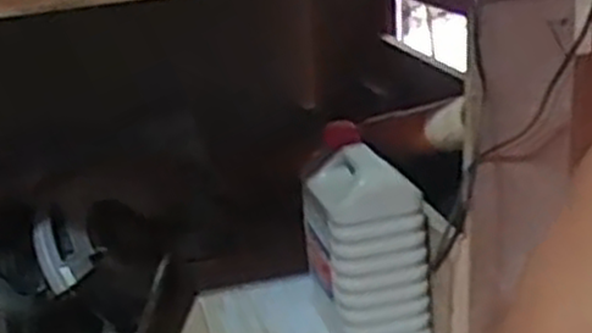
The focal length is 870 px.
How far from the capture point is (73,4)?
0.763 m

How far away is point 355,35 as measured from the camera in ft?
4.457

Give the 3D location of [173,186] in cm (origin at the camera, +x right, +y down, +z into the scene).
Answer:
(-18.0, 2.9, 128.0)

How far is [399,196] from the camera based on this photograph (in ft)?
3.144

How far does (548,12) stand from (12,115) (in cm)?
67.6

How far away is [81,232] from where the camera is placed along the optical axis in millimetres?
1000

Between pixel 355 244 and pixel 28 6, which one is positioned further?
pixel 355 244

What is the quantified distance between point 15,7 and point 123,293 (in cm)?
40.5

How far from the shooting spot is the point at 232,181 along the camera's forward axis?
1.349m

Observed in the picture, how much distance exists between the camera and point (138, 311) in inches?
41.01

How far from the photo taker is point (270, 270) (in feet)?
4.499

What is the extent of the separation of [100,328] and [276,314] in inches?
9.52

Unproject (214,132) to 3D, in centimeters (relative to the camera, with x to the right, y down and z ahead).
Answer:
(-12.3, -5.1, 130.5)

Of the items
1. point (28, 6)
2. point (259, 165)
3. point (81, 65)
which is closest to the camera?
point (28, 6)

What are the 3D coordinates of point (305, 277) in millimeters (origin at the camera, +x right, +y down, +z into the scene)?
(13, 157, 1234)

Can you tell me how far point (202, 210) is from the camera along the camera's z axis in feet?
4.274

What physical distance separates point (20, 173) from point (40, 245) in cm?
30.9

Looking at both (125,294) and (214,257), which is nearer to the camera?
(125,294)

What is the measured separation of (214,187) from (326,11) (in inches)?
12.16

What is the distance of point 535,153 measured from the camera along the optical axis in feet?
3.058

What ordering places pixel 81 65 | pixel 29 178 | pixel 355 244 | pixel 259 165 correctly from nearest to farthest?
1. pixel 355 244
2. pixel 81 65
3. pixel 29 178
4. pixel 259 165

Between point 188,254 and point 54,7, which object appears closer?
point 54,7

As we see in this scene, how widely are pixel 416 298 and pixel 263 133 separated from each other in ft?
1.504
